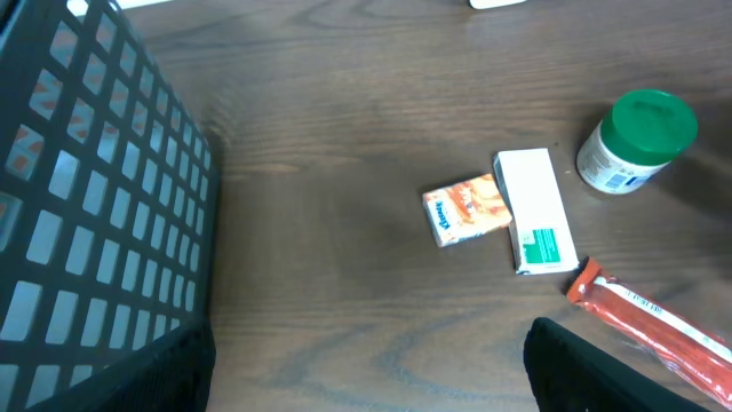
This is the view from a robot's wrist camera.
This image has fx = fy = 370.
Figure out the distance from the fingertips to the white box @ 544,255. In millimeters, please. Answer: Roughly 294 mm
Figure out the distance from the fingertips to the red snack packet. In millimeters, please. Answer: Roughly 361 mm
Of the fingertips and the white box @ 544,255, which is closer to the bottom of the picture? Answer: The fingertips
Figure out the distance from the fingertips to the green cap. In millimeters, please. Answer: Roughly 338 mm
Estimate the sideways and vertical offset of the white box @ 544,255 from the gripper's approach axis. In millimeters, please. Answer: Right by 162 mm / down by 118 mm
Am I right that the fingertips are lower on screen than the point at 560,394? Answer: No
